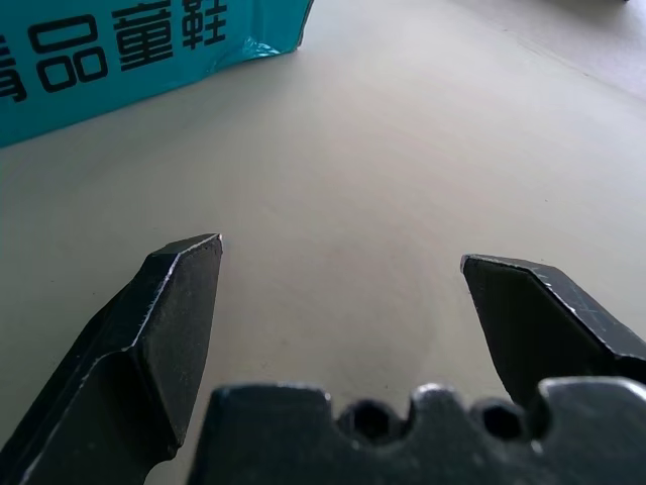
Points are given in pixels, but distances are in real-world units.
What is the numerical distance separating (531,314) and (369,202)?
78 millimetres

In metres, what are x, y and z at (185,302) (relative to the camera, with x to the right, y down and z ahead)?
(-0.024, 0.011, 0.073)

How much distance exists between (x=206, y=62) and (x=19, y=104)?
6.7 centimetres

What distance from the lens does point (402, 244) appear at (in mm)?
135

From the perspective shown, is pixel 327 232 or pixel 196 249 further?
pixel 327 232

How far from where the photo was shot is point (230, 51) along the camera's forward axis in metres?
0.163

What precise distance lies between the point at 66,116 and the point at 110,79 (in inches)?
0.77

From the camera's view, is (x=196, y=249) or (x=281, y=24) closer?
(x=196, y=249)

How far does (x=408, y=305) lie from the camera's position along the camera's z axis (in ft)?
0.398

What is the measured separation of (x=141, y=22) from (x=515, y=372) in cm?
14.6

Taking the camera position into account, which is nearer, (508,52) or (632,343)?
(632,343)

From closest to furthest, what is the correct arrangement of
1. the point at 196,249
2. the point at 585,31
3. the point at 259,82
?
1. the point at 196,249
2. the point at 259,82
3. the point at 585,31

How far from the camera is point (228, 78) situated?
0.551ft

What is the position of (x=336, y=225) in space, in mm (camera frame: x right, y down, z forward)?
(6, -6, 135)

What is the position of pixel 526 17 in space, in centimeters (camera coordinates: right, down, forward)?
(14.0, -15.0, 26.3)

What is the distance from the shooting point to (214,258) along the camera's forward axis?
9.6 centimetres

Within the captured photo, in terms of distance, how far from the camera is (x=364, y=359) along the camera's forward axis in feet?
0.362

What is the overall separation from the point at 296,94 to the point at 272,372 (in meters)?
0.118

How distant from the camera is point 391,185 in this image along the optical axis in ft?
0.489

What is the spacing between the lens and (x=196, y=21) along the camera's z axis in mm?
143

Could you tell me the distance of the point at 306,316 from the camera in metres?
0.114

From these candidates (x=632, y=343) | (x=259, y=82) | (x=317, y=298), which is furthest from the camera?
(x=259, y=82)

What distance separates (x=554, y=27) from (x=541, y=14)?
1.6 centimetres
